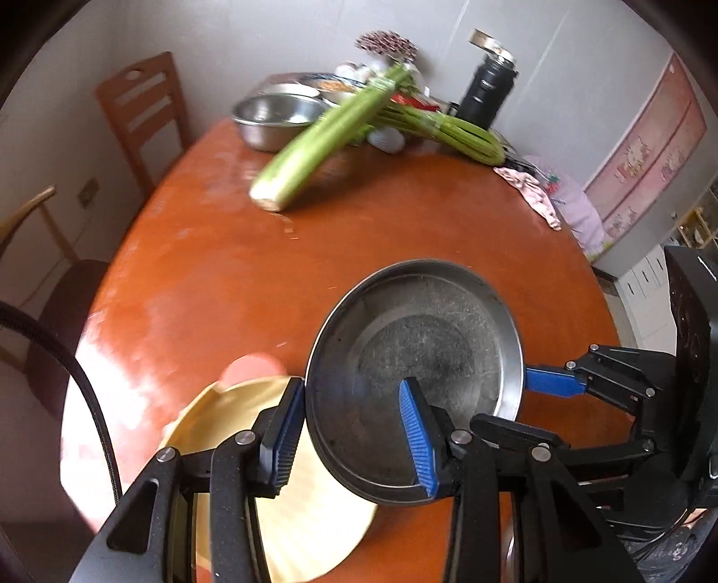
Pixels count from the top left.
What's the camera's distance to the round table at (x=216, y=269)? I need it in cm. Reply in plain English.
Around 24.7 cm.
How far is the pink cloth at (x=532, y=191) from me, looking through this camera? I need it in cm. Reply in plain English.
I'd say 48.2 cm.
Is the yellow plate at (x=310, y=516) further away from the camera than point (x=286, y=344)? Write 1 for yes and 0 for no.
0
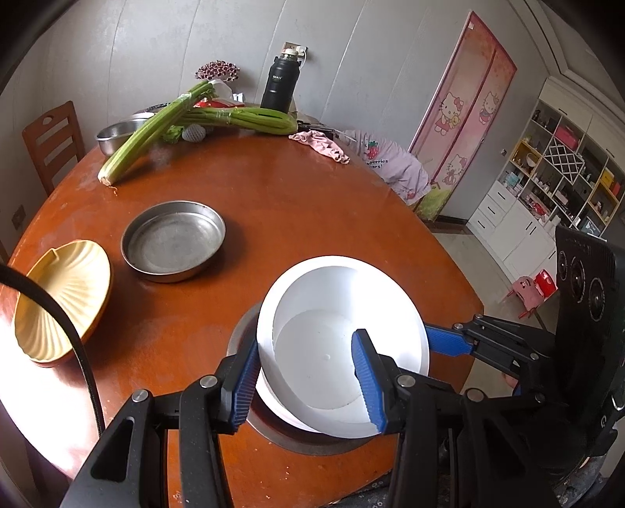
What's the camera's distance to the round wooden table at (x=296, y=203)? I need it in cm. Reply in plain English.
Around 40.4 cm.
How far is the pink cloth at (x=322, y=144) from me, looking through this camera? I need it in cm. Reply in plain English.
I'd say 61.6 cm.
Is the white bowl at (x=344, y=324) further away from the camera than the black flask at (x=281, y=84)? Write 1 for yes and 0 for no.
0
